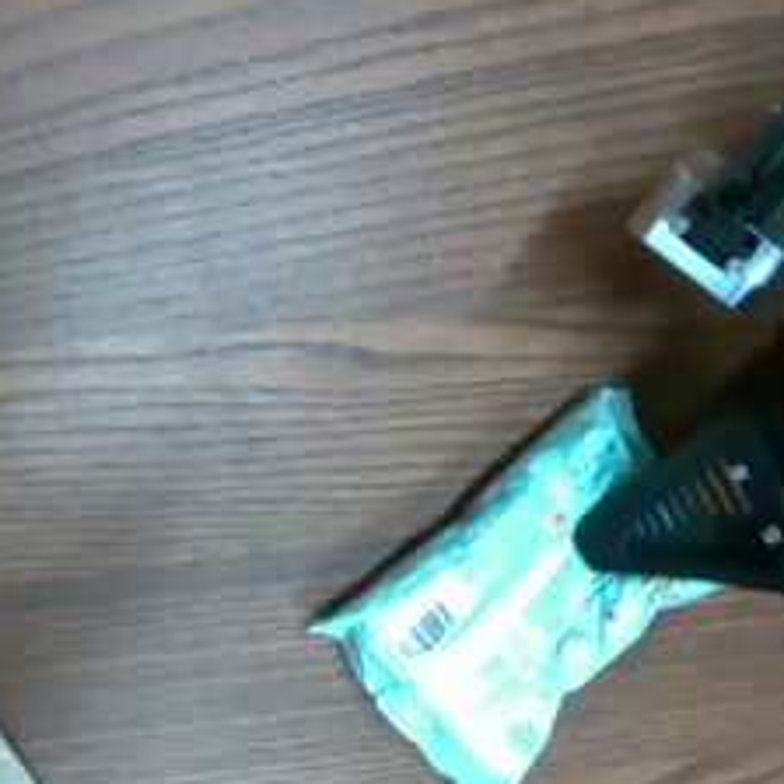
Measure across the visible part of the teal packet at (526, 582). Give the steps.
Actual size ≈ 7.1 cm
Edge pixels: (466, 509), (601, 671)
Apparent size = sqrt((601 - 466)^2 + (671 - 509)^2) = 211 px
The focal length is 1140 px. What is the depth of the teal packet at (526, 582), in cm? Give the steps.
Distance from the camera = focal length * actual size / apparent size = 1140 * 7.1 / 211 = 38.4 cm
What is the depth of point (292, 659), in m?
0.375
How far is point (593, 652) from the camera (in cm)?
37.7
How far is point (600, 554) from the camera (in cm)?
36.5
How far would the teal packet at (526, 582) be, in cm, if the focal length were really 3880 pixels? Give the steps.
Distance from the camera = focal length * actual size / apparent size = 3880 * 7.1 / 211 = 130.6 cm
